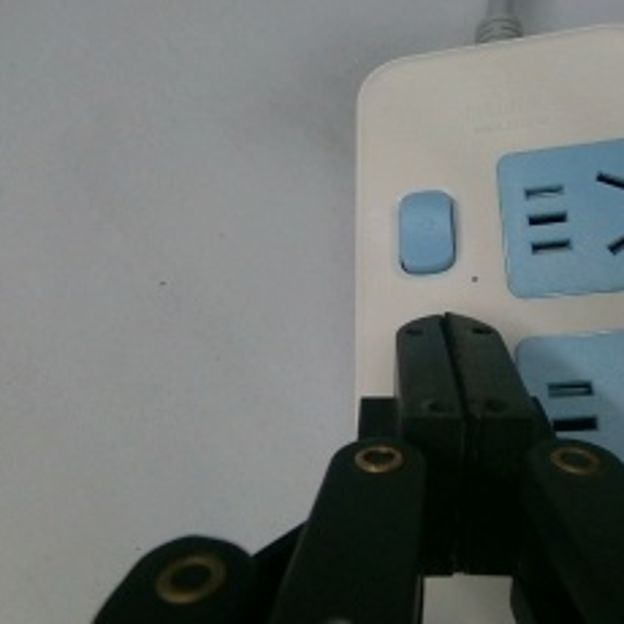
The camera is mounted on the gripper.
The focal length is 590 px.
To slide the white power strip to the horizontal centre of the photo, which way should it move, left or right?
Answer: left
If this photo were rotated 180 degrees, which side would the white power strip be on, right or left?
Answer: left
